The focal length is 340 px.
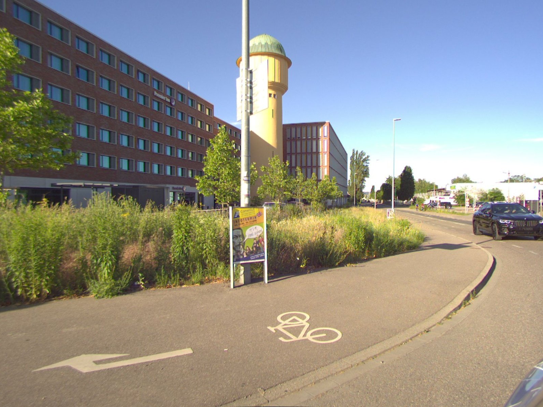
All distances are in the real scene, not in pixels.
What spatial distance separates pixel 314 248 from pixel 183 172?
172ft

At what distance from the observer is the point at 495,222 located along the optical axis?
15.9 m

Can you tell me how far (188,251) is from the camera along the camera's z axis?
6.28 metres

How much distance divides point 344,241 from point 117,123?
40.7m

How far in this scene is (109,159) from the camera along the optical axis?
41081 millimetres

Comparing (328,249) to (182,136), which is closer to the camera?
(328,249)

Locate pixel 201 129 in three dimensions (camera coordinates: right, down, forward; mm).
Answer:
(-13002, -13133, 62329)

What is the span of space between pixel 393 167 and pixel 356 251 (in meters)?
22.1

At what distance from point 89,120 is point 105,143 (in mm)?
3118

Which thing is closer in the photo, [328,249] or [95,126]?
[328,249]

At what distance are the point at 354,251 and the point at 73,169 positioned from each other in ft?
119

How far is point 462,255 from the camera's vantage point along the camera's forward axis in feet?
29.3

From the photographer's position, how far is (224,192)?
17.5 meters

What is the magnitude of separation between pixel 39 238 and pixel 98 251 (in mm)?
752

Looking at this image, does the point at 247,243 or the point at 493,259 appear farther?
the point at 493,259

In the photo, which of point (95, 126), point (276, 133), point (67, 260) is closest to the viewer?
point (67, 260)

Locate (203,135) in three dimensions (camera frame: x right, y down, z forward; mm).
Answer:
(-12792, -12303, 63192)

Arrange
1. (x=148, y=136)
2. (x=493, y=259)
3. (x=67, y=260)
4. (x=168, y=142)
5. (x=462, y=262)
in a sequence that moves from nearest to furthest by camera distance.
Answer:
(x=67, y=260), (x=462, y=262), (x=493, y=259), (x=148, y=136), (x=168, y=142)

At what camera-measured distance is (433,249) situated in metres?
10.1

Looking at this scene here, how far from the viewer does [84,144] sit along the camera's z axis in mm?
37236

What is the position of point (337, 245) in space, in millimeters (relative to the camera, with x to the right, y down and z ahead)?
(1571, 959, 8048)

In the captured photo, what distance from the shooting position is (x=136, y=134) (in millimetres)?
45530

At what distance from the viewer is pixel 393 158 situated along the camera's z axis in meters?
28.2
